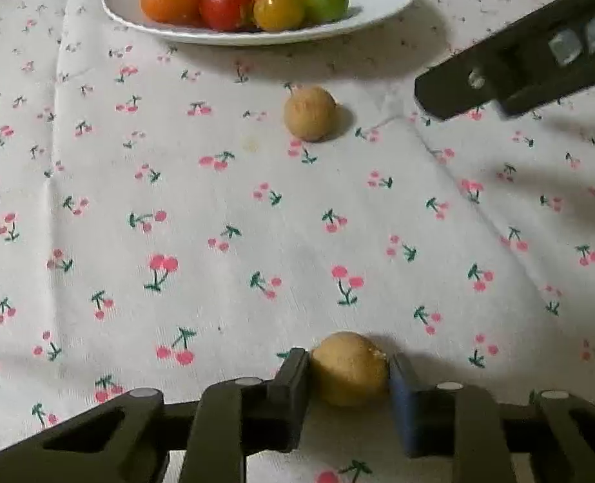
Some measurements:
If you stretched a string from the spot at column 265, row 415 straight to the spot at column 263, row 49, how long would it be? Tell me briefly.
Answer:
My estimate is 251 mm.
State how much farther from the camera the spot at column 376, row 53 is than the spot at column 24, row 275. Tell me briefly.
Answer:
109 mm.
How far does the spot at column 263, row 49 lie from the point of view of this shot? Tell me briefly.
Answer:
Close to 292 mm.
Can you estimate how far the spot at column 376, row 53 is from the spot at column 24, row 275? Tell me briefly.
Answer:
About 245 mm.
What distance separates the spot at column 459, row 404 from the camera? Tell me briefly.
Answer:
The depth is 91 mm.
